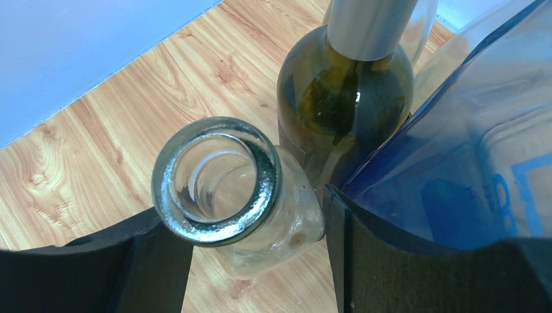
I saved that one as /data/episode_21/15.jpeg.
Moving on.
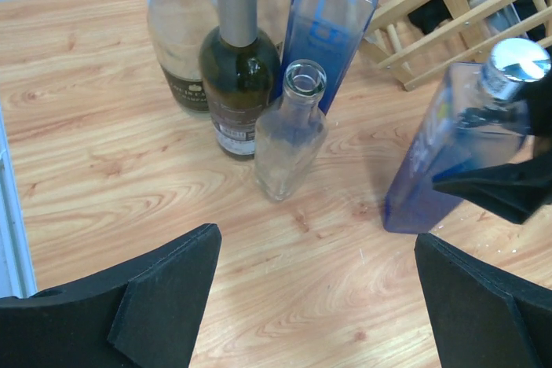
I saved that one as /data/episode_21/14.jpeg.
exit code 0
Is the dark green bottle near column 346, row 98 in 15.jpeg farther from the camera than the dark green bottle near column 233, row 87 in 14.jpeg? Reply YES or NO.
NO.
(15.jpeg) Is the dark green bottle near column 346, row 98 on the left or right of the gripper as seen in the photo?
Right.
